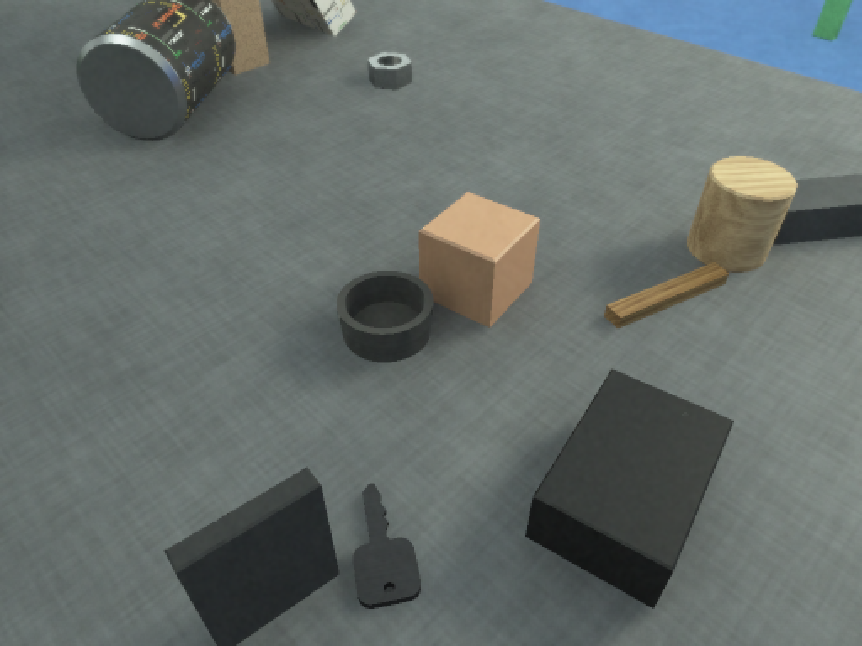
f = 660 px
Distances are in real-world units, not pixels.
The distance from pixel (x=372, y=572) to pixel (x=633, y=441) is 10.5cm.
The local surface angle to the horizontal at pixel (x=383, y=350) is 86 deg.
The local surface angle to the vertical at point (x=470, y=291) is 0 deg.
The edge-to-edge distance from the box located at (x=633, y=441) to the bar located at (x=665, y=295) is 5.6cm.
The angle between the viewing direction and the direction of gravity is 47 deg.
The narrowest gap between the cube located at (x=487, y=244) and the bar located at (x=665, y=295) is 4.2cm.
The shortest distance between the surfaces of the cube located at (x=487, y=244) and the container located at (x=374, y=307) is 0.7cm.
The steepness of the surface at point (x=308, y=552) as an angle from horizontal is 90 deg.
